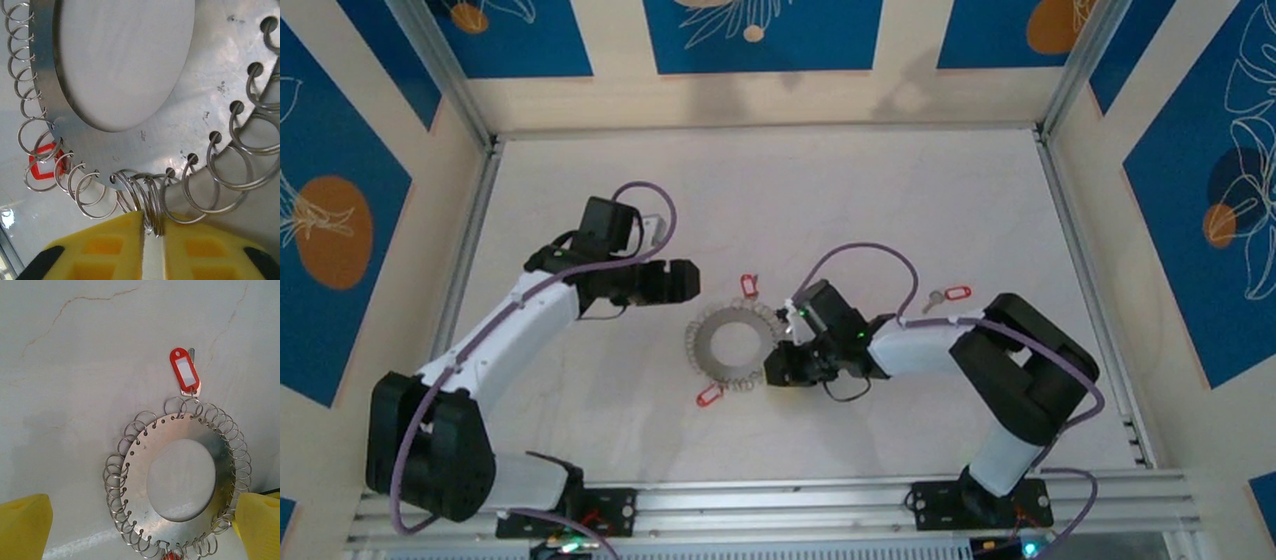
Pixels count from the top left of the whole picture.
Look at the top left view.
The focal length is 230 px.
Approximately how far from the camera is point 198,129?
7.5 centimetres

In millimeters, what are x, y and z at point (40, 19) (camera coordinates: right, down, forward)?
(-56, -68, 131)

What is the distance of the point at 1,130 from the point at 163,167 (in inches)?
7.62

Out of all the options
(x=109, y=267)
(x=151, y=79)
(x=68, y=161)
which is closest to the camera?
(x=109, y=267)

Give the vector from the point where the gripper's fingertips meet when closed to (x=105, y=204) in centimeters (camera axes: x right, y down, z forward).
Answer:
(-2.4, 0.0, 2.7)

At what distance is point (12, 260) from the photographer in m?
0.259

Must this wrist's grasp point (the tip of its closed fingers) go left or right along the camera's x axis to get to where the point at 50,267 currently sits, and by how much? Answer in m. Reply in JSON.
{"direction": "left", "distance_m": 0.027}

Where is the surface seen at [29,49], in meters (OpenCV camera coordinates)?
(-0.068, -0.056, 0.143)

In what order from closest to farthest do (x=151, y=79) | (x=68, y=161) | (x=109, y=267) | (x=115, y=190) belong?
1. (x=109, y=267)
2. (x=151, y=79)
3. (x=115, y=190)
4. (x=68, y=161)

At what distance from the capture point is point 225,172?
0.074m

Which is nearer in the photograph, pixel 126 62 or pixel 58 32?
pixel 126 62

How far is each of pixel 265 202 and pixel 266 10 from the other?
0.177 ft

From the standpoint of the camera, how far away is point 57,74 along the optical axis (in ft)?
0.423

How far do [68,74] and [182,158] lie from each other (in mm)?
83

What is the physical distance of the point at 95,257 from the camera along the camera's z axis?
0.199 ft

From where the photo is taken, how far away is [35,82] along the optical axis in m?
0.145

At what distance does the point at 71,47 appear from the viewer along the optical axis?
123 millimetres

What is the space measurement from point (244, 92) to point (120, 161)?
5.9 centimetres

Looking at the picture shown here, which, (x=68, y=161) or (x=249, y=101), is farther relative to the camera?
(x=68, y=161)

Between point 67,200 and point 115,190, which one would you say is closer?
point 115,190

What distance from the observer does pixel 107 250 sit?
0.074m

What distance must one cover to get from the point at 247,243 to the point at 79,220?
0.348ft

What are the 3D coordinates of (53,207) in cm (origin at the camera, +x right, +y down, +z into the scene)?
(-6.2, 4.8, 16.6)

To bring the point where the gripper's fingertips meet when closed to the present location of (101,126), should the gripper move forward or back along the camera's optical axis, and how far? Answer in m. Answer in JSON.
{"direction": "forward", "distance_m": 0.020}

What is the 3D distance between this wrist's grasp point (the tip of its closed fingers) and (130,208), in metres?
0.016

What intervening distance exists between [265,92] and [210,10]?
0.031 meters

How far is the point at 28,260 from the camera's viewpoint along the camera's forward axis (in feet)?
0.721
